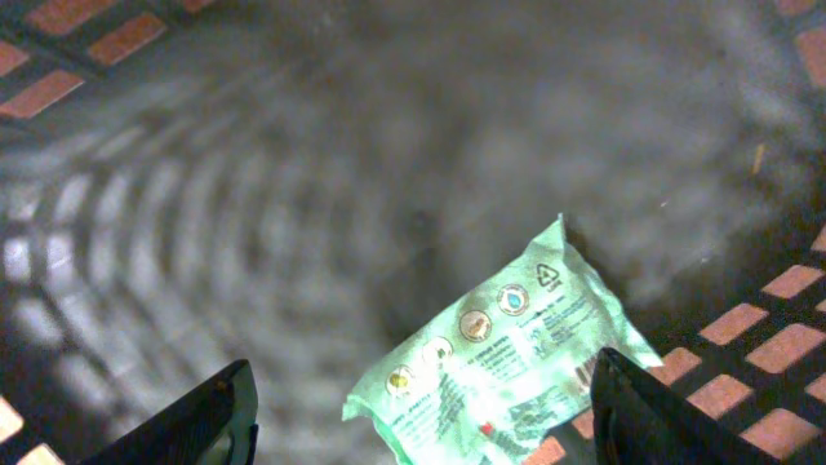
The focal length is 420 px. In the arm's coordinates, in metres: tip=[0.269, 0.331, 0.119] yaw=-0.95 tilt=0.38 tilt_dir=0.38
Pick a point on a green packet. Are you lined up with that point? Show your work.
Green packet: at (483, 381)
Where the gripper would land: (392, 288)
Error right in the image ≈ 0.032 m
Error up in the image ≈ -0.026 m
Image right, in the arm's axes = (cos(yaw), sin(yaw)) = (cos(-0.95), sin(-0.95)) = (0.582, -0.813)
Image up, in the arm's axes = (-sin(yaw), cos(yaw)) = (0.813, 0.582)
Move = error right · image right + error up · image up = 0.032 · (0.582, -0.813) + (-0.026) · (0.813, 0.582) = (-0.003, -0.041) m
Target = tip + move = (0.269, 0.331) + (-0.003, -0.041) = (0.266, 0.290) m
Distance to move = √((-0.003)² + (-0.041)²) = 0.041 m
Lined up (within 0.02 m)? 0.041 ≥ 0.02, so no
